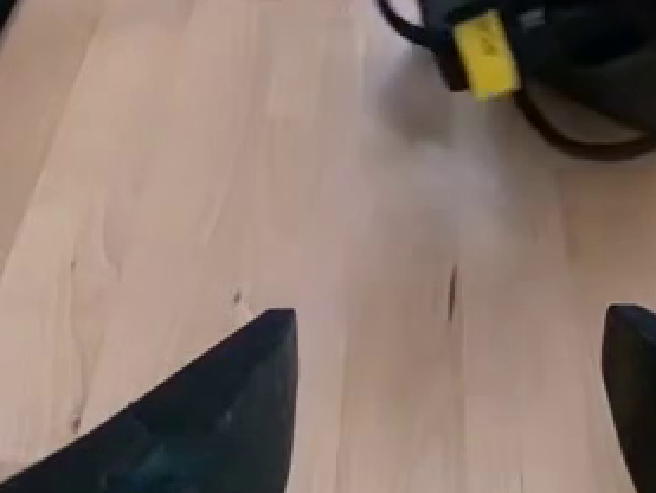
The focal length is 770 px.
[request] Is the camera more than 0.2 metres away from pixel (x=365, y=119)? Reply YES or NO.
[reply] YES
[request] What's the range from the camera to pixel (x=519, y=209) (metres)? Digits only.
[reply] 0.351
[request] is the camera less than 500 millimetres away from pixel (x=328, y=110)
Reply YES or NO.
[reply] YES
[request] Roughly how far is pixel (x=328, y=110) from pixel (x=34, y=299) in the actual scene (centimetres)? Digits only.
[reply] 16.2
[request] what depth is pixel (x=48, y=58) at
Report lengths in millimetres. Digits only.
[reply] 399
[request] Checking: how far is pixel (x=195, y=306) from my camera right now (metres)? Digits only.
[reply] 0.320
